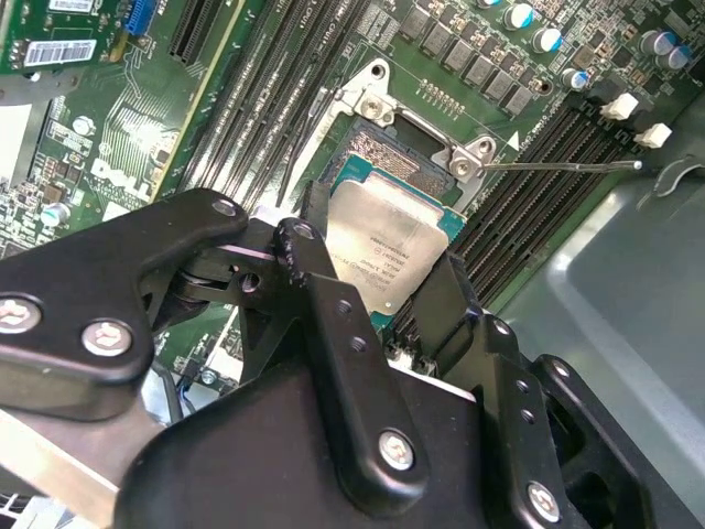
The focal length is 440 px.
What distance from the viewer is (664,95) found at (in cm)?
18.2

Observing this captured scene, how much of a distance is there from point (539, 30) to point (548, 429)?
0.153 metres

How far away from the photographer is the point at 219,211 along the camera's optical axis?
10.3cm

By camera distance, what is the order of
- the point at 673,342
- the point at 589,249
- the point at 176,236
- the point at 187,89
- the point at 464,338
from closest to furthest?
the point at 176,236 → the point at 464,338 → the point at 673,342 → the point at 187,89 → the point at 589,249

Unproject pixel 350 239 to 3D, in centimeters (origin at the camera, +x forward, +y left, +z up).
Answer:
(14.3, 0.0, 0.7)

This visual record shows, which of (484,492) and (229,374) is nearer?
(484,492)

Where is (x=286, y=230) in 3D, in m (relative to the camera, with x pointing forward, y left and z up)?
(0.109, 0.016, 0.008)

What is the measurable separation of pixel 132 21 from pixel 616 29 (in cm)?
18.5

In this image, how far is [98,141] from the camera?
186 mm

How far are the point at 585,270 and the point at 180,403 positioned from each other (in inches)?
8.16

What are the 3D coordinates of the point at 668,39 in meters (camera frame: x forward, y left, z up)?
(0.167, -0.122, 0.086)

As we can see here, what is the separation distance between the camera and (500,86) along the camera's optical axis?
17.6cm

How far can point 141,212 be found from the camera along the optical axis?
8.8 cm

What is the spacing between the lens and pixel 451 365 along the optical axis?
11.9cm

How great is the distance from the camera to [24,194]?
196mm

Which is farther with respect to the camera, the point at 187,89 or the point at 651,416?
the point at 187,89

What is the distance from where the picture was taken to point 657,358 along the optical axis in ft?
0.485

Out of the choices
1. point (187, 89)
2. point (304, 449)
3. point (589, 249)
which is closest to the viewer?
point (304, 449)

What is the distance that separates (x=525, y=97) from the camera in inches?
6.98

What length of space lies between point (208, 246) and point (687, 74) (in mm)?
204

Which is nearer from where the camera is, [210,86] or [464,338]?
[464,338]

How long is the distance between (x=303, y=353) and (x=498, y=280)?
162 mm

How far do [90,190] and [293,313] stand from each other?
0.511 ft
